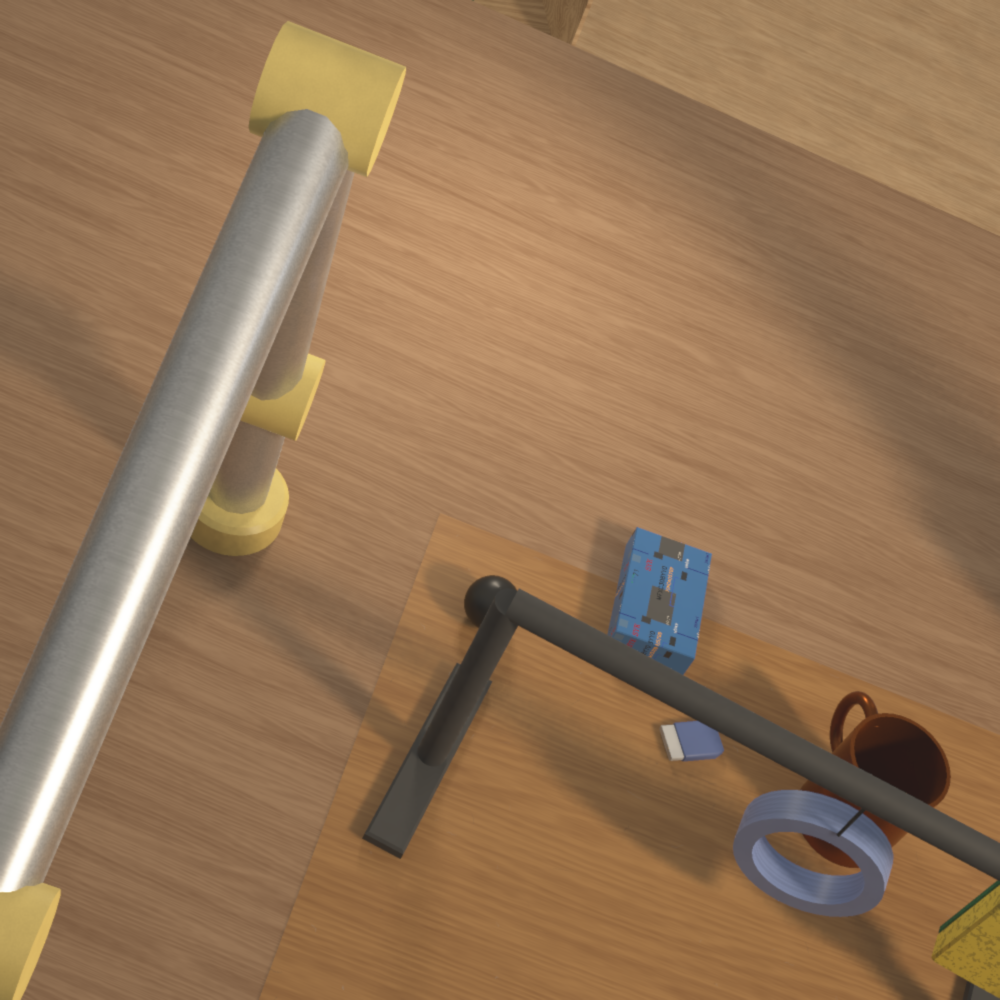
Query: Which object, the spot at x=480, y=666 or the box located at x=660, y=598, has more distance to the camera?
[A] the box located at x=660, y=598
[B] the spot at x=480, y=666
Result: A
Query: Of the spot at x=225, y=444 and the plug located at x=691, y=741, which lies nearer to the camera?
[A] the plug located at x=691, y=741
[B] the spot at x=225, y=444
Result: B
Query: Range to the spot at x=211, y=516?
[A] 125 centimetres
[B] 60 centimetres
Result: A
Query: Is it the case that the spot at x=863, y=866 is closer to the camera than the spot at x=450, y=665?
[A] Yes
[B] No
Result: A
